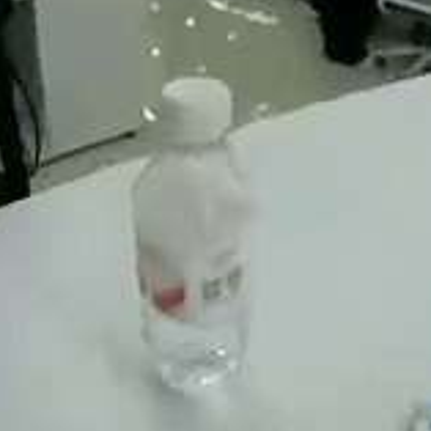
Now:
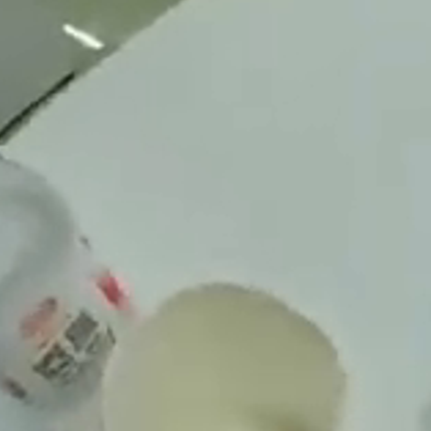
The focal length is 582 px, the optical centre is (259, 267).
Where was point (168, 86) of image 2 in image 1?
[271, 169]
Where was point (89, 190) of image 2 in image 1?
hidden
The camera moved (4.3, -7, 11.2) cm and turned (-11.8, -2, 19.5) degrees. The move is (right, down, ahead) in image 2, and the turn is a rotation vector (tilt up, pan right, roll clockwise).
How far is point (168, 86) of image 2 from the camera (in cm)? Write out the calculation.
Match in image 1: (271, 169)
Lens distortion: too large to triangulate
Depth ≈ 39.0 cm
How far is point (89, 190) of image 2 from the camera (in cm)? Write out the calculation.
Match in image 1: hidden, so can't triangulate
Depth ≈ 33.9 cm
